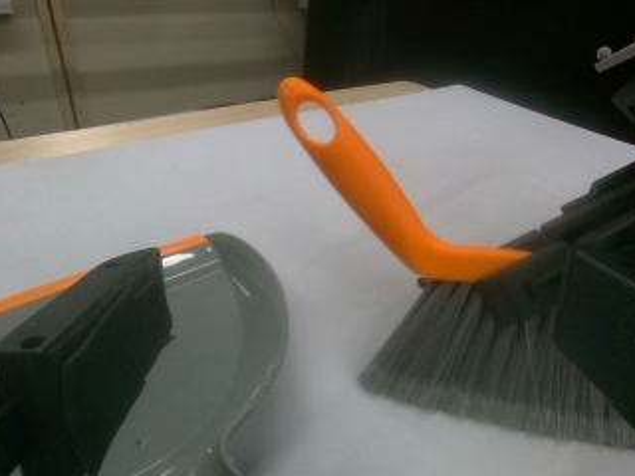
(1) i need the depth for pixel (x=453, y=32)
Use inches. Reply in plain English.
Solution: Pixel (x=453, y=32) is at a depth of 44.3 inches.
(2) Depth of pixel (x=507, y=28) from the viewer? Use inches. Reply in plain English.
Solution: Relative to the camera, pixel (x=507, y=28) sits at a depth of 38.6 inches.
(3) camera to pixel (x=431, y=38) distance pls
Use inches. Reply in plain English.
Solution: Seen from the camera, pixel (x=431, y=38) lies at a depth of 47.2 inches.
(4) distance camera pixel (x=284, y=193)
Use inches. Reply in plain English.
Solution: Pixel (x=284, y=193) sits 13.6 inches from the camera.
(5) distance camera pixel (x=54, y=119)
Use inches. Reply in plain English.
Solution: The depth of pixel (x=54, y=119) is 50.1 inches.
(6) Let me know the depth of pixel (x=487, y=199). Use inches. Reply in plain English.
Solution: Pixel (x=487, y=199) is at a depth of 14.7 inches.
